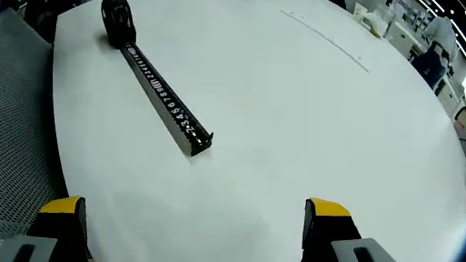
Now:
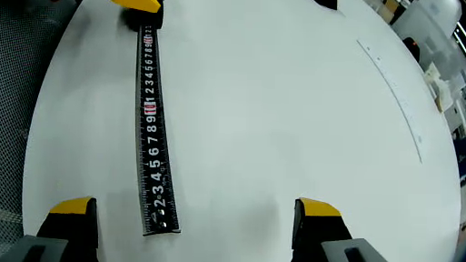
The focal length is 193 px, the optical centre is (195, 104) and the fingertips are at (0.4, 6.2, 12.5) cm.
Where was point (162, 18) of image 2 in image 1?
[135, 35]
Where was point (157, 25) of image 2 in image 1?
[132, 39]
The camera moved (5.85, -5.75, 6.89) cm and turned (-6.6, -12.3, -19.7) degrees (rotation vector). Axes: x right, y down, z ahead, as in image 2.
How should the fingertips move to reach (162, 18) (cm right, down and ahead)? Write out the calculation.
Same point in image 1: (135, 35)
Lens distortion: small
With the camera's turn undone = (135, 35) rotated by (6.6, 12.3, 19.7) degrees = (206, 2)
Shift in x = 206 - 162 = 44 px
Pixels from centre = 206 - 195 = 11 px
Depth = (focal length * move right - pixels from centre * move ahead) / shift = (193 * 5.85 - 11 * 6.89) / 44 = (1129.05 - 75.79) / 44 = 1053.26 / 44 = 23.9 cm
Right of the camera ≈ -4.5 cm
Down from the camera ≈ -11.6 cm
Offset = (right, down, depth) - fingertips = (-4.5, -11.6, 23.9) - (0.4, 6.2, 12.5) = (-4.9, -17.8, 11.4) cm
Is that point where the fingertips would close? no
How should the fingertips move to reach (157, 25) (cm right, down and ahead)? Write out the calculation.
Same point in image 1: (132, 39)
Lens distortion: small
With the camera's turn undone = (132, 39) rotated by (6.6, 12.3, 19.7) degrees = (202, 5)
Shift in x = 202 - 157 = 45 px
Pixels from centre = 202 - 195 = 7 px
Depth = (focal length * move right - pixels from centre * move ahead) / shift = (193 * 5.85 - 7 * 6.89) / 45 = (1129.05 - 48.23) / 45 = 1080.82 / 45 = 24.0 cm
Right of the camera ≈ -5.0 cm
Down from the camera ≈ -10.7 cm
Offset = (right, down, depth) - fingertips = (-5.0, -10.7, 24.0) - (0.4, 6.2, 12.5) = (-5.4, -16.9, 11.5) cm
Is that point where the fingertips would close? no
